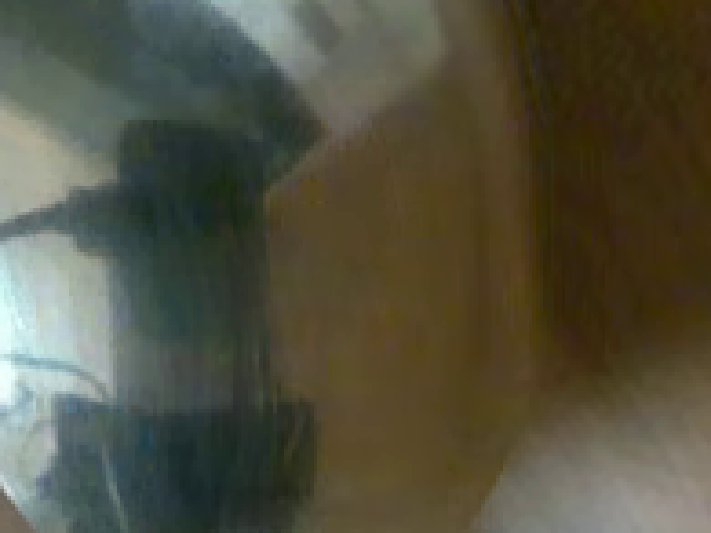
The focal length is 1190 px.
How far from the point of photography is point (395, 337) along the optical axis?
0.086 m

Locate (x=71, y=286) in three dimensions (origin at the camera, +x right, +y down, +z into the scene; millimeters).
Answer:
(-20, 1, 83)

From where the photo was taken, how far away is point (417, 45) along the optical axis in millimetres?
82

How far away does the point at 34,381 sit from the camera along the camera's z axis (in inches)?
3.30

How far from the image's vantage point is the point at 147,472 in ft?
0.277

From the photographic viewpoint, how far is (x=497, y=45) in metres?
0.085

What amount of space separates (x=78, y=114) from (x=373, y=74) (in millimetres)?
20

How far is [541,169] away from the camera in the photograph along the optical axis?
93 mm

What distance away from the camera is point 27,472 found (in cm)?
8.5

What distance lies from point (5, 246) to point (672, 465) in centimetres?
5.7

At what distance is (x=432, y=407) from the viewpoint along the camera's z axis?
8.8 centimetres

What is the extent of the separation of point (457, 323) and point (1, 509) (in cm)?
4.3

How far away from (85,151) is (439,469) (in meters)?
0.035

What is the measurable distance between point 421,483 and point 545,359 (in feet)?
0.053

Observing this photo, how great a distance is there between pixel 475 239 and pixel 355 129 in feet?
0.040

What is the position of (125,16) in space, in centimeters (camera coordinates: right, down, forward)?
(-1.6, -1.7, 8.0)

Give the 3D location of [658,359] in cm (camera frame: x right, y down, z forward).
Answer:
(2.4, 0.8, 9.8)

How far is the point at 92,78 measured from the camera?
0.080 meters
